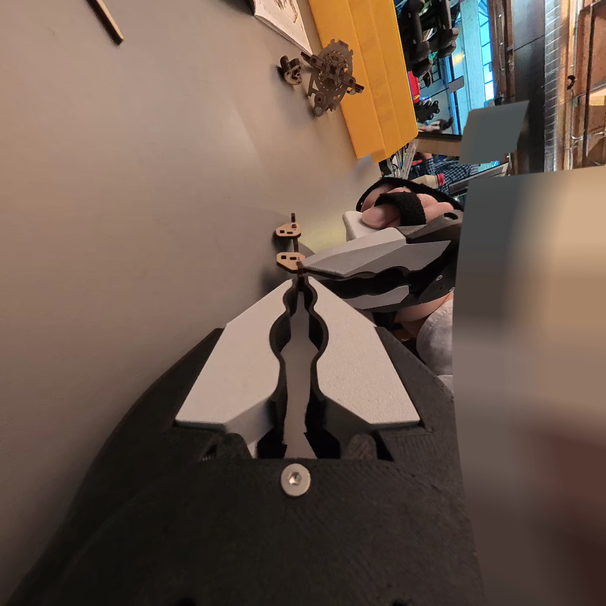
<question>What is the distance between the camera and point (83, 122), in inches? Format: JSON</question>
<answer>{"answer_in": 3.6}</answer>
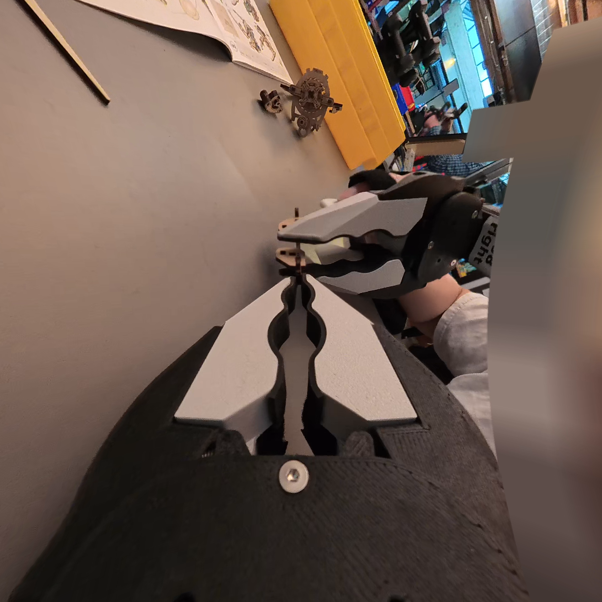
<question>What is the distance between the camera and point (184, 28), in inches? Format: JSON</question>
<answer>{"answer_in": 7.2}</answer>
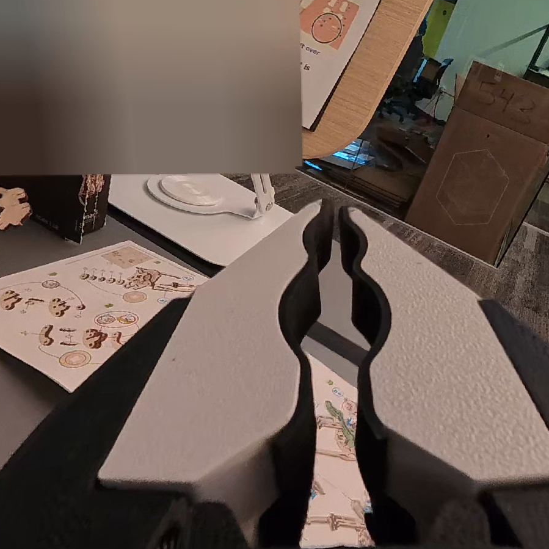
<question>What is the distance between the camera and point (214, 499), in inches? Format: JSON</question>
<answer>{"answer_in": 2.7}</answer>
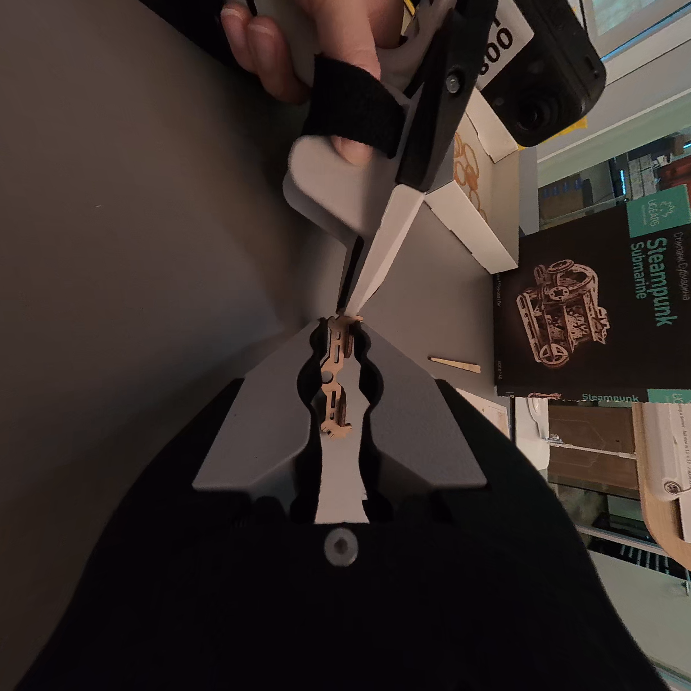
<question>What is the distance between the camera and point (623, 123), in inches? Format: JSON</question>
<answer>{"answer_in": 91.2}</answer>
